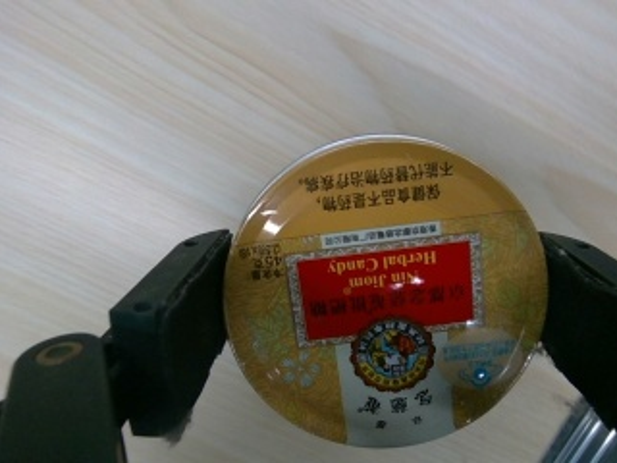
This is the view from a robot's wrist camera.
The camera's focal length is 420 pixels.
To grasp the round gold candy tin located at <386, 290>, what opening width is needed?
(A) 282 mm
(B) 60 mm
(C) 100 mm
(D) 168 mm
(B)
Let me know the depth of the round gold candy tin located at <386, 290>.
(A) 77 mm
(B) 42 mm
(A)
